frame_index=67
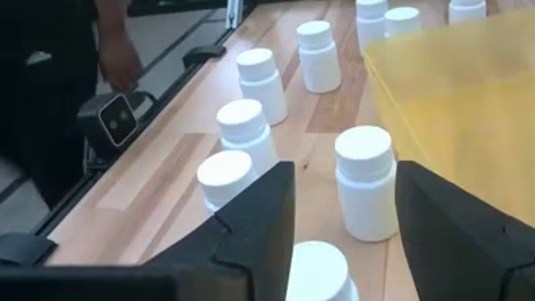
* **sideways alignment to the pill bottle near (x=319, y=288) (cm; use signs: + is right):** -0.5
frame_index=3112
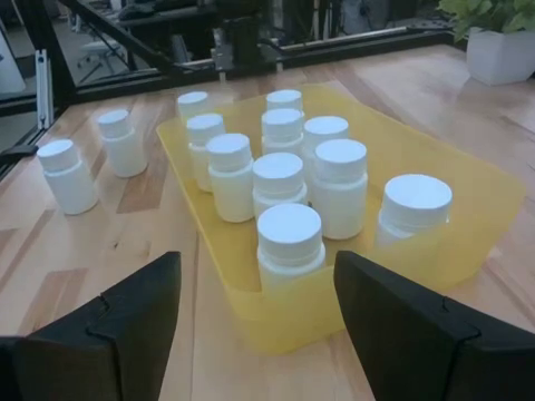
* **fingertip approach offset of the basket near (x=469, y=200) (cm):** 12.9
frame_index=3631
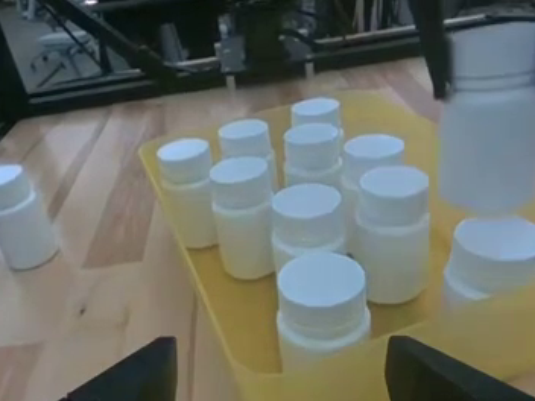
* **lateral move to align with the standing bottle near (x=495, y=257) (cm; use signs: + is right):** +9.3
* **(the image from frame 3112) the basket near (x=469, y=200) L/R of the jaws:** right
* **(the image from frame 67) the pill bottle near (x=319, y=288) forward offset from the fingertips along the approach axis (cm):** 5.3
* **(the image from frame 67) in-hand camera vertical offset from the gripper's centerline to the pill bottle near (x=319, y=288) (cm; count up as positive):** -8.7
